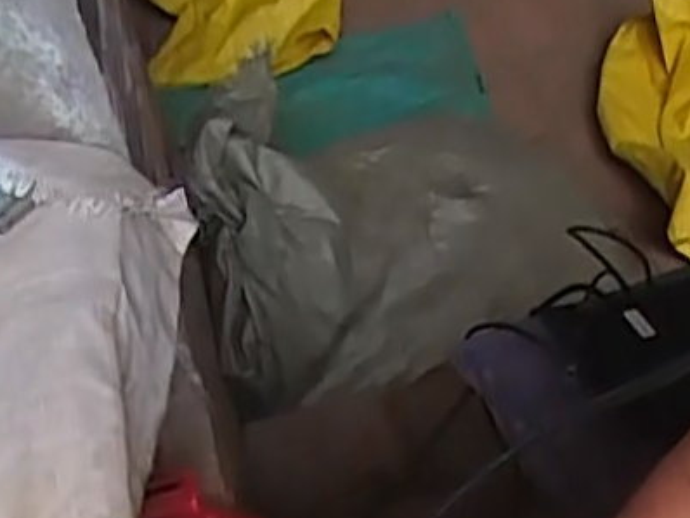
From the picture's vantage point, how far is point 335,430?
122.9 centimetres

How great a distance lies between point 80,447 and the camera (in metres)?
0.487

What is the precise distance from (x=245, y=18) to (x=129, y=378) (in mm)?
1400

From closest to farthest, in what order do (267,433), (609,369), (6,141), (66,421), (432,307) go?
1. (66,421)
2. (6,141)
3. (609,369)
4. (267,433)
5. (432,307)

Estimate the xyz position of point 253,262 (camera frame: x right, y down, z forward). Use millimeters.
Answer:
(-101, 4, 1213)

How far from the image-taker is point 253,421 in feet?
3.969

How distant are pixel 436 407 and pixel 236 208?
32.9 centimetres

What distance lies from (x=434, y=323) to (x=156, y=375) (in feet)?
2.470

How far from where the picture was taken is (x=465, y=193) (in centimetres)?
140.9

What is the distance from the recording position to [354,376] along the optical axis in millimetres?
1272

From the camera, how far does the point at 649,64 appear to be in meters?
1.703

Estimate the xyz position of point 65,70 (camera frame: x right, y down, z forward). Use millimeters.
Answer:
(-169, -114, 663)

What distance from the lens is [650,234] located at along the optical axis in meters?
1.455

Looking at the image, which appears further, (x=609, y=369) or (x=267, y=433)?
(x=267, y=433)

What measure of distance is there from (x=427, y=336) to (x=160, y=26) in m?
1.077

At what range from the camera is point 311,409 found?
1239 millimetres

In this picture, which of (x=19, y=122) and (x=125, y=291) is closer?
(x=125, y=291)

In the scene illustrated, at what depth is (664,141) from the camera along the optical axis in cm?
156.5

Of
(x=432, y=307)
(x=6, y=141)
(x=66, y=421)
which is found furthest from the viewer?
(x=432, y=307)

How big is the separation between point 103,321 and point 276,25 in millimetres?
1329

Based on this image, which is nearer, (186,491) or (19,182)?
(19,182)

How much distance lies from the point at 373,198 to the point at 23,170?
717 mm

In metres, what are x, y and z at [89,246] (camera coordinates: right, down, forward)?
(-0.141, -0.007, 0.603)
